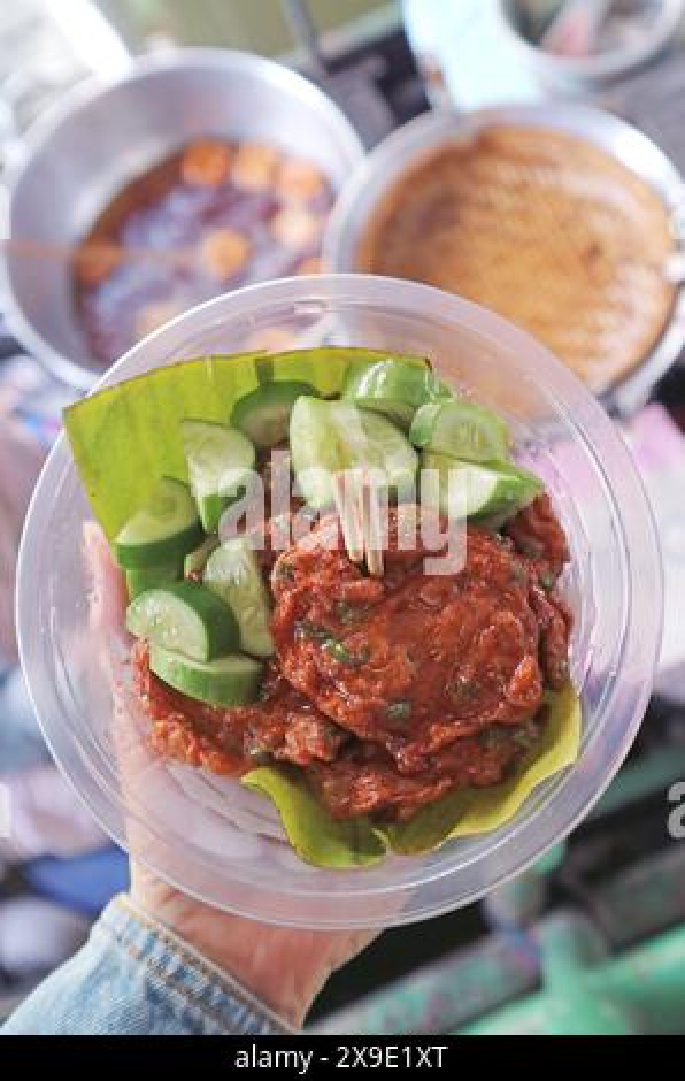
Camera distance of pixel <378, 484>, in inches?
Depth: 18.1 in.
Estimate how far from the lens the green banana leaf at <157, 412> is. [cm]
Somewhere near 48.4 cm.
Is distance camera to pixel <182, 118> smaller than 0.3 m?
no
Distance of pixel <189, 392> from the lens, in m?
Maybe 0.485 m.
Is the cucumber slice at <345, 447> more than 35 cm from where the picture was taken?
yes
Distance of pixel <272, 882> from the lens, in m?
About 0.481 m from the camera.
